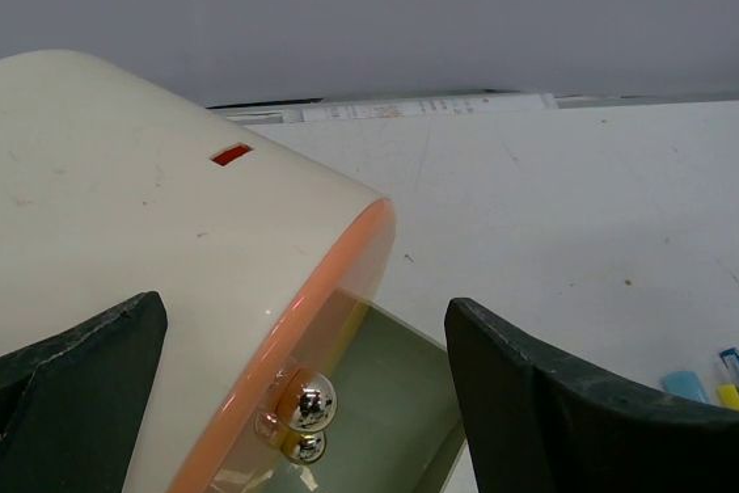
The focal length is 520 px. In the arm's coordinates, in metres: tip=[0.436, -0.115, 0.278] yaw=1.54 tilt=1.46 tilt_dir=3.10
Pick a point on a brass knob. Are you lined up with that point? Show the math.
Brass knob: at (300, 449)
Spot straight below the gripper: (301, 317)
Gap right in the picture ≈ 0.009 m
Gap up in the picture ≈ -0.015 m
Picture right, in the arm's axes = (cos(yaw), sin(yaw)) = (cos(1.54), sin(1.54)) = (0.031, 1.000)
Picture up, in the arm's axes = (-sin(yaw), cos(yaw)) = (-1.000, 0.031)
Move = gap right * picture right + gap up * picture up = 0.009 * (0.031, 1.000) + (-0.015) * (-1.000, 0.031) = (0.015, 0.009) m
Target = tip + move = (0.436, -0.115) + (0.015, 0.009) = (0.451, -0.106) m
Distance to move = sqrt(0.015^2 + 0.009^2) = 0.017 m
Lined up (within 0.02 m)? 0.017 < 0.02, so yes
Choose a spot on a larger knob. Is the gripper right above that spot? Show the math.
Larger knob: at (307, 408)
Spot straight below the gripper: (301, 317)
Gap right in the picture ≈ 0.006 m
Gap up in the picture ≈ -0.015 m
Picture right, in the arm's axes = (cos(yaw), sin(yaw)) = (cos(1.54), sin(1.54)) = (0.031, 1.000)
Picture up, in the arm's axes = (-sin(yaw), cos(yaw)) = (-1.000, 0.031)
Move = gap right * picture right + gap up * picture up = 0.006 * (0.031, 1.000) + (-0.015) * (-1.000, 0.031) = (0.015, 0.006) m
Target = tip + move = (0.436, -0.115) + (0.015, 0.006) = (0.451, -0.109) m
Distance to move = sqrt(0.015^2 + 0.006^2) = 0.016 m
Lined up (within 0.02 m)? 0.016 < 0.02, so yes
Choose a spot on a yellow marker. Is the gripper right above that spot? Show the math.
Yellow marker: at (729, 395)
Spot straight below the gripper: (301, 317)
Gap right in the picture ≈ 0.369 m
Gap up in the picture ≈ 0.062 m (measured parallel to the ground, though from here the point appears below the landing spot)
Picture right, in the arm's axes = (cos(yaw), sin(yaw)) = (cos(1.54), sin(1.54)) = (0.031, 1.000)
Picture up, in the arm's axes = (-sin(yaw), cos(yaw)) = (-1.000, 0.031)
Move = gap right * picture right + gap up * picture up = 0.369 * (0.031, 1.000) + 0.062 * (-1.000, 0.031) = (-0.051, 0.371) m
Target = tip + move = (0.436, -0.115) + (-0.051, 0.371) = (0.385, 0.256) m
Distance to move = sqrt((-0.051)^2 + 0.371^2) = 0.374 m
Lined up (within 0.02 m)? 0.374 >= 0.02, so no
